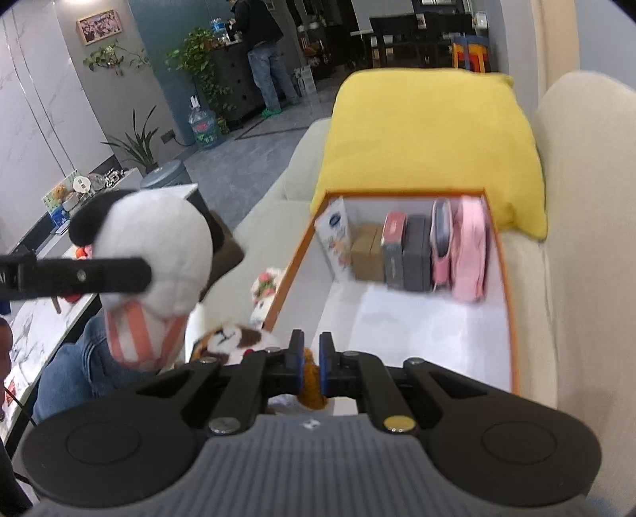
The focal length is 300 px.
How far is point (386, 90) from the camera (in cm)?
51.6
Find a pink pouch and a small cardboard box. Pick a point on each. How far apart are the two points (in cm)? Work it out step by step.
Pink pouch: at (469, 234), depth ≈ 29.0 cm
Small cardboard box: at (365, 255), depth ≈ 38.2 cm
Gap across the image ≈ 10.4 cm
Depth gap = 38.2 - 29.0 = 9.2 cm
Straight-line distance = √(gap across the image² + depth gap²) = √(10.4² + 9.2²) = 13.9 cm
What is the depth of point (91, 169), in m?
1.797
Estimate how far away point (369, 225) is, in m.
0.409
